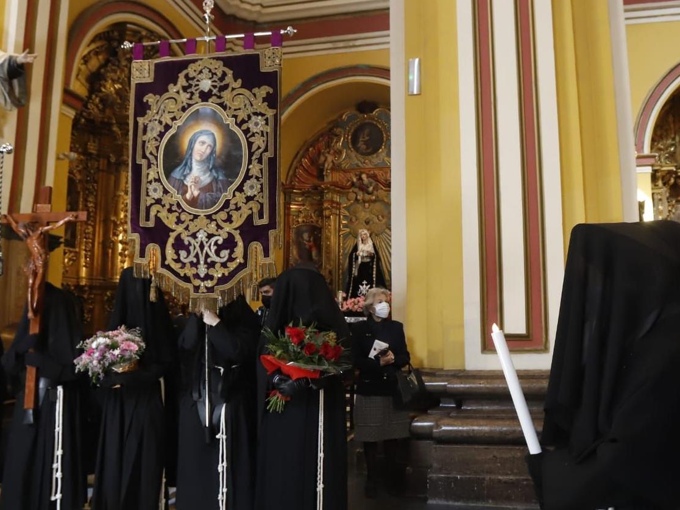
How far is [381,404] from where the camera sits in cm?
439

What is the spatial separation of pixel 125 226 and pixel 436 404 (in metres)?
7.44

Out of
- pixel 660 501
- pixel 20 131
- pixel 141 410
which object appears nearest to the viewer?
pixel 660 501

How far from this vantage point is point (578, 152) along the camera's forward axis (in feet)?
14.9

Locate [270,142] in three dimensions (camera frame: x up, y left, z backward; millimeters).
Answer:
(736, 444, -4232)

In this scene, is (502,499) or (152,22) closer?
(502,499)

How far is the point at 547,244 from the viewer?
172 inches

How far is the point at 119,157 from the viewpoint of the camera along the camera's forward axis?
10.7 metres

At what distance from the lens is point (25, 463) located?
12.8ft

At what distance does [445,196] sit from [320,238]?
7992 mm

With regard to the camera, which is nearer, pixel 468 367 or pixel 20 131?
pixel 468 367

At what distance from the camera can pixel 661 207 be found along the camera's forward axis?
11.3m

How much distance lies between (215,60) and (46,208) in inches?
57.7

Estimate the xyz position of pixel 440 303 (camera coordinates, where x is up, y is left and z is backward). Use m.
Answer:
(-0.37, -0.77, -4.78)

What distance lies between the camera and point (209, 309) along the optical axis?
12.8ft

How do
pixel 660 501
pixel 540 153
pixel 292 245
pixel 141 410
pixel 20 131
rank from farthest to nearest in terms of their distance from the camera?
pixel 292 245, pixel 20 131, pixel 540 153, pixel 141 410, pixel 660 501

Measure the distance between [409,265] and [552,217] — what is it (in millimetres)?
1211

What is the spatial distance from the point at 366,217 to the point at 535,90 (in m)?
8.01

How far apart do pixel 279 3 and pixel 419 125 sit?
8250mm

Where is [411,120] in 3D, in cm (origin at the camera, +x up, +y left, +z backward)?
(110, -60, -520)

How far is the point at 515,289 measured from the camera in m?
4.38

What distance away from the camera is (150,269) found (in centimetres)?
411

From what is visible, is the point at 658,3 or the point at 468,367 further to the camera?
the point at 658,3
